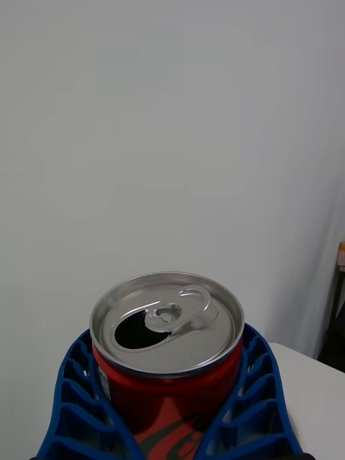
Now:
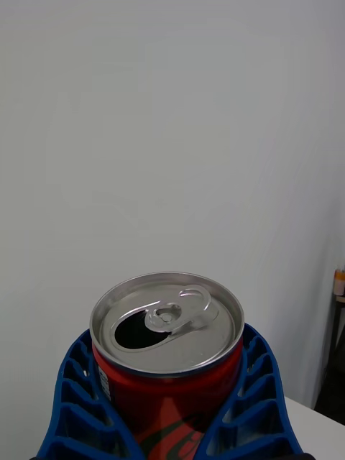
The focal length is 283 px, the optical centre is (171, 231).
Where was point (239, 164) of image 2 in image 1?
[253, 152]
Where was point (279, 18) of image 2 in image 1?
[293, 12]
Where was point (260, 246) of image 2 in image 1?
[269, 222]
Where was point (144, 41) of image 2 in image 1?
[178, 59]
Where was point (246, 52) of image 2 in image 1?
[261, 51]
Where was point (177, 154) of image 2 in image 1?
[203, 150]
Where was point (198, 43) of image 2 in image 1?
[220, 52]
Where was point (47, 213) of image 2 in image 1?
[110, 203]
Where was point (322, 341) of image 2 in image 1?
[324, 307]
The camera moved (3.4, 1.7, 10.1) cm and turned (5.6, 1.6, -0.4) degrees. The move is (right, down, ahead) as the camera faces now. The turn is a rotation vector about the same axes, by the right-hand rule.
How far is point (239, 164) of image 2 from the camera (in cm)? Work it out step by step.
In image 1: (253, 152)
Lens distortion: small
With the camera's turn undone = (253, 152) rotated by (-5.6, -1.6, 0.4) degrees = (243, 182)
Shift in y = 182 − 164 = 18 px
Pixels from centre = 182 − 231 = -49 px
Depth = (focal length × move down − pixels from centre × move ahead) / shift = (283 × 1.7 − (-49) × 10.1) / 18 = (481.1 − (-494.9)) / 18 = 976 / 18 = 54.2 cm
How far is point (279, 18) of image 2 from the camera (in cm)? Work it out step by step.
In image 1: (293, 12)
Lens distortion: small
With the camera's turn undone = (293, 12) rotated by (-5.6, -1.6, 0.4) degrees = (277, 56)
Shift in y = 56 − 18 = 38 px
Pixels from centre = 56 − 231 = -175 px
Depth = (focal length × move down − pixels from centre × move ahead) / shift = (283 × 1.7 − (-175) × 10.1) / 38 = (481.1 − (-1767.5)) / 38 = 2248.6 / 38 = 59.2 cm
